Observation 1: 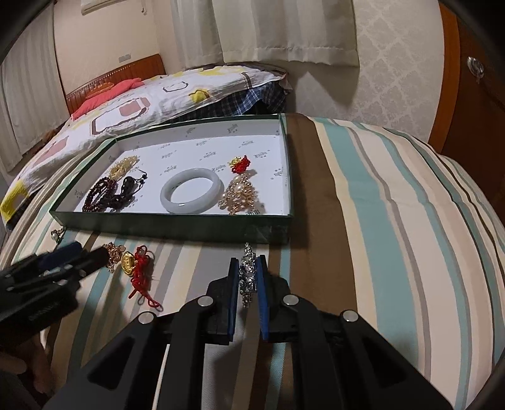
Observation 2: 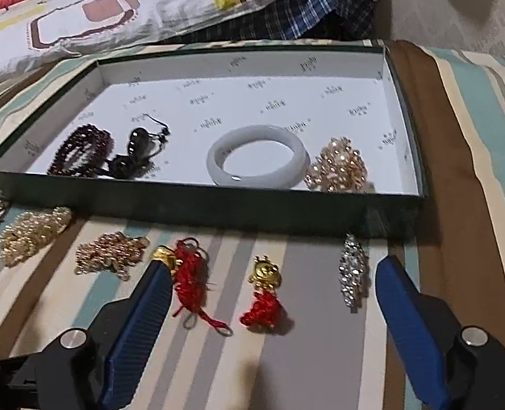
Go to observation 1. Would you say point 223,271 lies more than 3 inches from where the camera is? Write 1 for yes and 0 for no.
1
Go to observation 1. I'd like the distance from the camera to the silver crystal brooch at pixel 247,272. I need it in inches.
4.5 inches
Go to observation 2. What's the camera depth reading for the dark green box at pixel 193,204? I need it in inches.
7.9 inches
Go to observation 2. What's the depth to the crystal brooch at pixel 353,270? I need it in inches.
6.8 inches
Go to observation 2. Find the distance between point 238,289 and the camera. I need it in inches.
7.2 inches
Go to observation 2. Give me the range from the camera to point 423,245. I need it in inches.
7.3 inches
